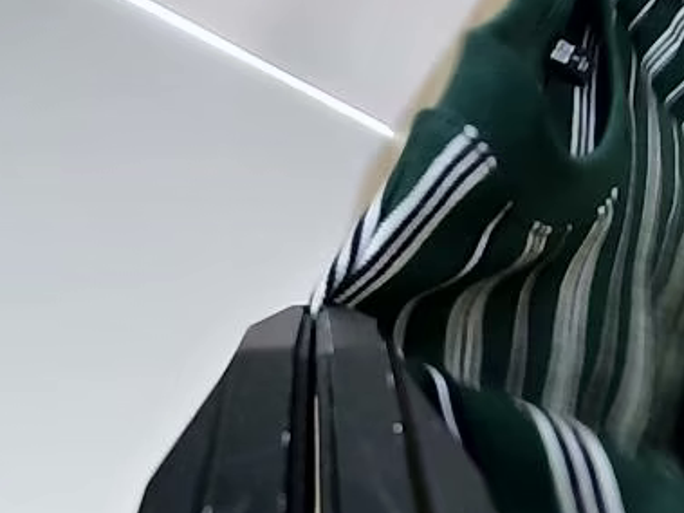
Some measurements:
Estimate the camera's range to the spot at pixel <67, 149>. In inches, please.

roughly 31.8 in

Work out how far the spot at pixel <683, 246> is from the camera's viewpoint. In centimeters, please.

roughly 25.2 cm

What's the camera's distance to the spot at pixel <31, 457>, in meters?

roughly 0.615 m

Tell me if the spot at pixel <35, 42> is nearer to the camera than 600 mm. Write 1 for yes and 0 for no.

0

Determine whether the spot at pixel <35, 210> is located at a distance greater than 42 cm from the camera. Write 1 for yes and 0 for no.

1

